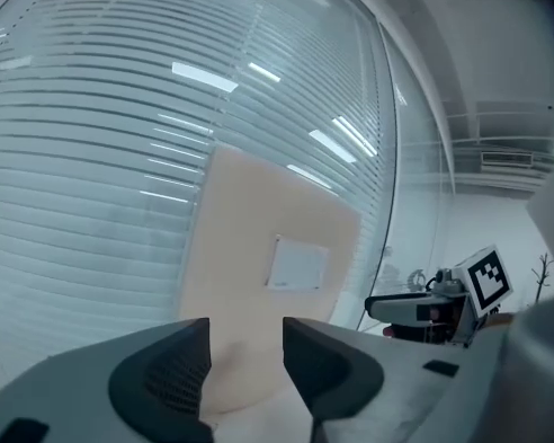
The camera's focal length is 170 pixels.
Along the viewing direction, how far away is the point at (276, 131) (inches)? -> about 10.6 in
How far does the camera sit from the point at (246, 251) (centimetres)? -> about 15.0 cm
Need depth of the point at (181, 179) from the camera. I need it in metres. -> about 0.191 m
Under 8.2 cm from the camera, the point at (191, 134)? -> no
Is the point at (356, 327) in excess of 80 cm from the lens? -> no
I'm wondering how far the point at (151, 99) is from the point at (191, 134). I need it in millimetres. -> about 73 mm
